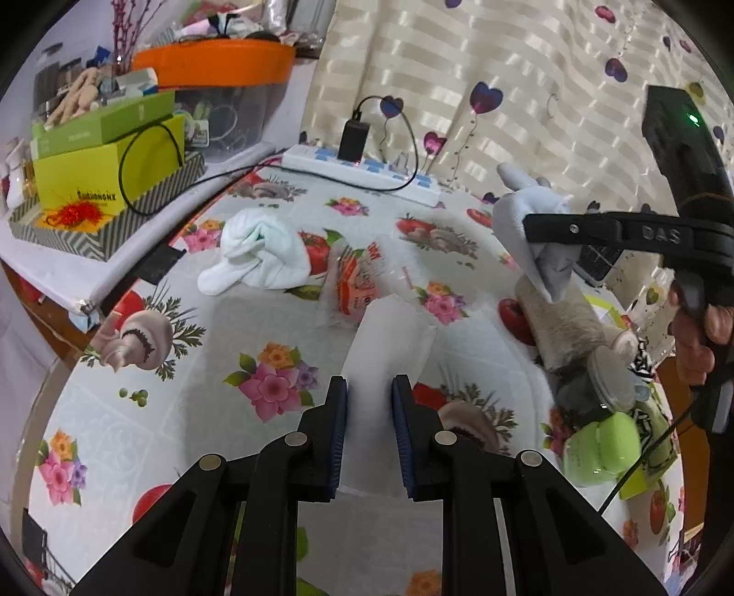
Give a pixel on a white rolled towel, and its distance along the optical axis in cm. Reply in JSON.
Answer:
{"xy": [257, 252], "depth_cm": 19.8}

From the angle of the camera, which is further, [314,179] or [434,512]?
[314,179]

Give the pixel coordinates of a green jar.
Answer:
(601, 449)

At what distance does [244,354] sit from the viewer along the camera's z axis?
0.585 feet

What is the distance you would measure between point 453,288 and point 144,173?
15.63 inches

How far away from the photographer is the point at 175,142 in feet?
0.90

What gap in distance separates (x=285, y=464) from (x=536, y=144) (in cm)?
61.2

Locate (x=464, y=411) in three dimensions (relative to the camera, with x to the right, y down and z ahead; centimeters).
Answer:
(7.2, 7.4, 19.1)

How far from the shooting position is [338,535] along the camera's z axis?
11.8 cm

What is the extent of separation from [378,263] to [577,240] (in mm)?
151

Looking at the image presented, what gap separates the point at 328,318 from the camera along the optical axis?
0.713 ft

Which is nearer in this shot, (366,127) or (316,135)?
(366,127)

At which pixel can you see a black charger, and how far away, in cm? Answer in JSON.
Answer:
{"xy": [353, 140], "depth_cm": 37.8}

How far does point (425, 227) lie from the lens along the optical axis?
36.3 cm

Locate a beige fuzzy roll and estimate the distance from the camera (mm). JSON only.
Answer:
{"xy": [569, 326], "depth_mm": 213}

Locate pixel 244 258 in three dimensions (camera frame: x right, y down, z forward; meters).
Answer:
(-0.093, -0.040, 0.199)

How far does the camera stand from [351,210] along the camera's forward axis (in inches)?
13.57

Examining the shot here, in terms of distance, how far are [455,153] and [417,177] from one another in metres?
0.12

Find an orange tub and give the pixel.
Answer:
[216, 62]

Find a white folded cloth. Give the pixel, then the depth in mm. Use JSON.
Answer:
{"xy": [388, 335], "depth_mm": 138}

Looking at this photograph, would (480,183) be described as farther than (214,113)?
Yes

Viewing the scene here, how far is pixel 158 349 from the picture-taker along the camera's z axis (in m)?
0.16

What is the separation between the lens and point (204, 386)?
6.09 inches
